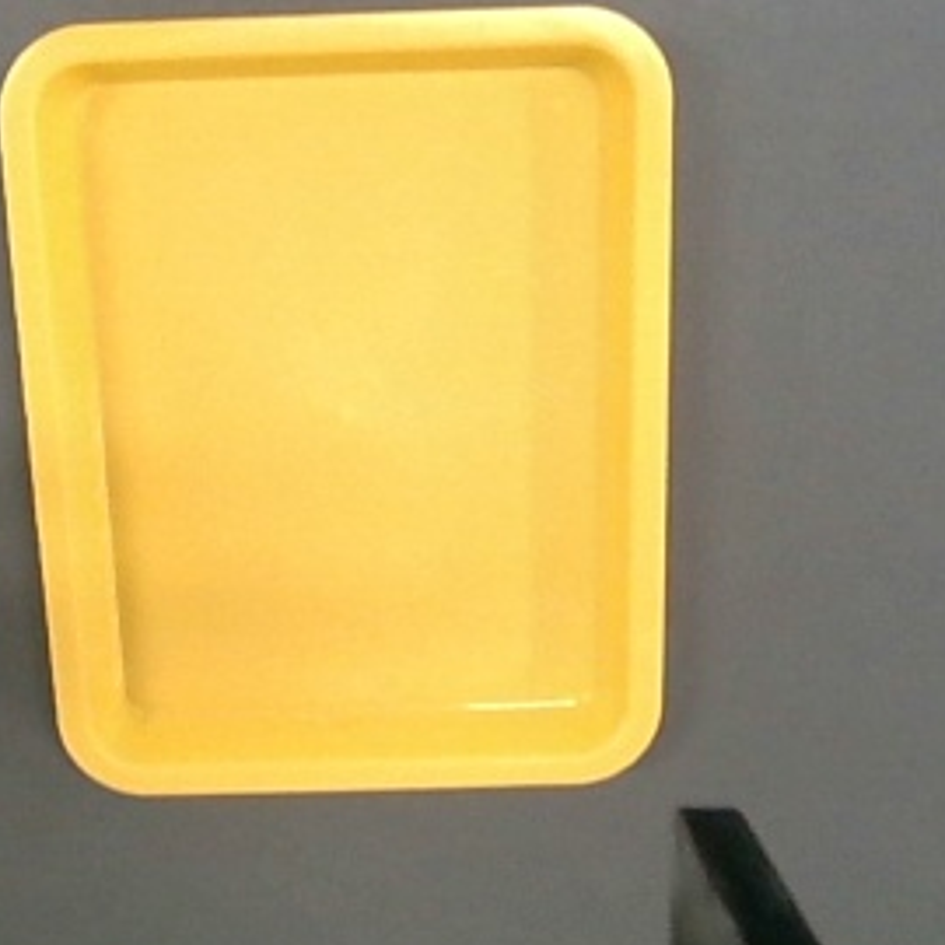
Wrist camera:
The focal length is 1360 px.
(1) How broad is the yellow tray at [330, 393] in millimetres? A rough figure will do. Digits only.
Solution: 268
